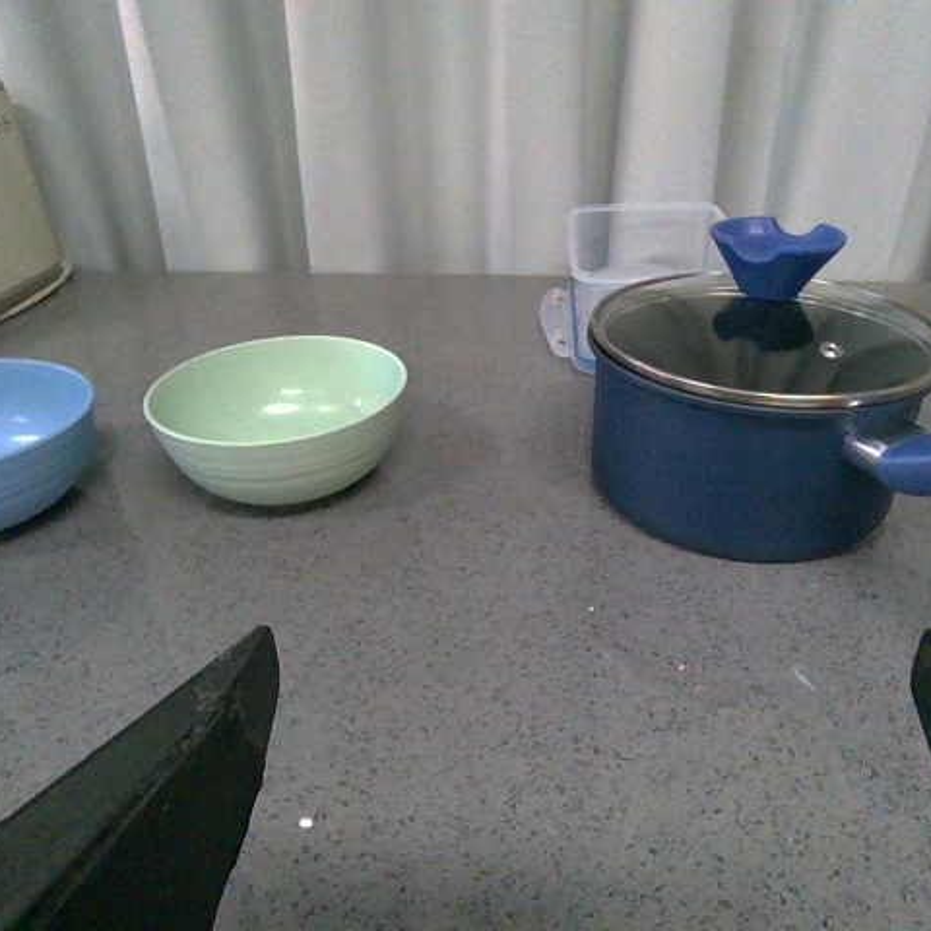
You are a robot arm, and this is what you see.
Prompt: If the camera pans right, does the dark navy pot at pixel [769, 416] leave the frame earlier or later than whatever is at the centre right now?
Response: later

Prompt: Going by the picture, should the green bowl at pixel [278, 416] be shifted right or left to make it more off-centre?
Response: left

